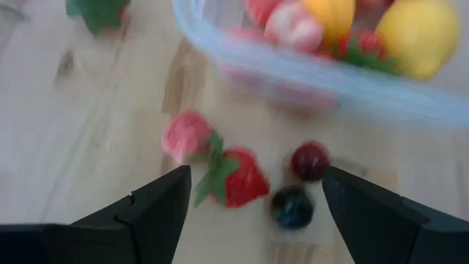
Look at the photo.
> If the gripper ignored the item closer to the image's top edge, which of the pink berry at [188, 136] or the near-black berry at [292, 207] would it pick?
[a] the near-black berry
[b] the pink berry
a
> Asked to hand over the left-hand one of the two as seen in the picture, which would you give, the near-black berry at [292, 207] or the pink berry at [188, 136]?
[a] the pink berry
[b] the near-black berry
a
> Which direction, left or right from the camera's perspective, does the near-black berry at [292, 207] travel if someone pushes it directly away from the pink berry at [188, 136]?
[a] right
[b] left
a
